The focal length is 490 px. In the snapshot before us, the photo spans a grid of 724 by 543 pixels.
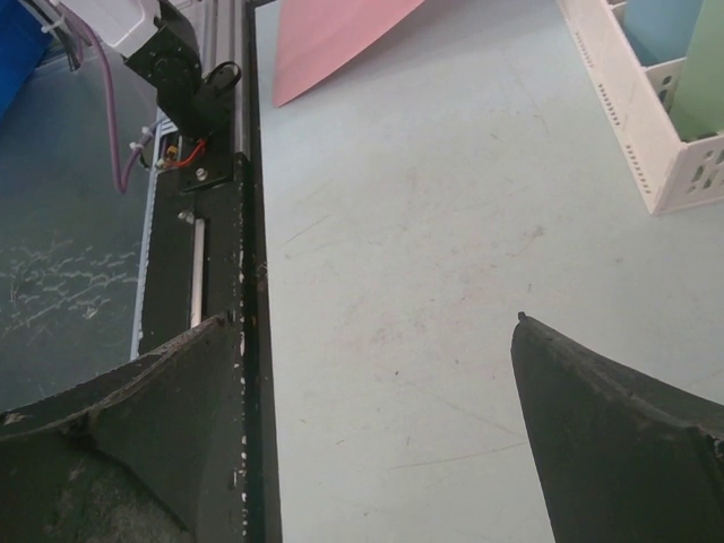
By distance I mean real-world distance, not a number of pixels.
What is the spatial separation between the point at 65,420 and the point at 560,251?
0.41m

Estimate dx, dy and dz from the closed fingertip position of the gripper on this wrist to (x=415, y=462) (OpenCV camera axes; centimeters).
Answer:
(4.0, 13.3, 23.3)

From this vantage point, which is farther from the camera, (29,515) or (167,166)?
(167,166)

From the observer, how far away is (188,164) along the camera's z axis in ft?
1.96

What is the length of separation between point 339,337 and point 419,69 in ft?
1.10

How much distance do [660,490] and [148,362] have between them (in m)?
0.10

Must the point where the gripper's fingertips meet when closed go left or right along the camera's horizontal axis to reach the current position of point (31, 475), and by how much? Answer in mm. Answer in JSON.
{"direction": "left", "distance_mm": 45}

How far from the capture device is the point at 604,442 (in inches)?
3.47

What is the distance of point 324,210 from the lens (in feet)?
1.71

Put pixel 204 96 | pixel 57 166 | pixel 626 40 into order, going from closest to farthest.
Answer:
pixel 626 40 < pixel 204 96 < pixel 57 166

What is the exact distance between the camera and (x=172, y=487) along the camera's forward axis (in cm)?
10.6

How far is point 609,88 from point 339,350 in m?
0.35

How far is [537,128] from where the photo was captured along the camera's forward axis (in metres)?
0.49

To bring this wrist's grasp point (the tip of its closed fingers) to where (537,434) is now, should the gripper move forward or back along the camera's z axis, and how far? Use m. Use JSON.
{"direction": "back", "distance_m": 0.027}

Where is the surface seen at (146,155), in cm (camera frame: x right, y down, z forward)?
(-28.3, -15.3, 64.8)

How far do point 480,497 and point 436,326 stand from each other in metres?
0.14

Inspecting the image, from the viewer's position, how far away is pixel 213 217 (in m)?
0.56

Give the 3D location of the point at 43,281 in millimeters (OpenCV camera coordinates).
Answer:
(-385, 12, 596)

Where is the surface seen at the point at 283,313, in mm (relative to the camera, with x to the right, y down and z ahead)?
(-76, 41, 480)

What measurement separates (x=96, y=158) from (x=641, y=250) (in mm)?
674

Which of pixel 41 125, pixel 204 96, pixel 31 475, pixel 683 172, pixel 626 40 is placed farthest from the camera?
pixel 41 125

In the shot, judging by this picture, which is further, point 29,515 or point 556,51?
point 556,51

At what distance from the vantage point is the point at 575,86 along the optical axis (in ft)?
1.63

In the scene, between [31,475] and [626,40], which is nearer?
[31,475]

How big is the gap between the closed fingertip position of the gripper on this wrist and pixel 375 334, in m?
0.29

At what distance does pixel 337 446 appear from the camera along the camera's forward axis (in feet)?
1.33

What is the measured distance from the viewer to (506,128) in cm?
50.0
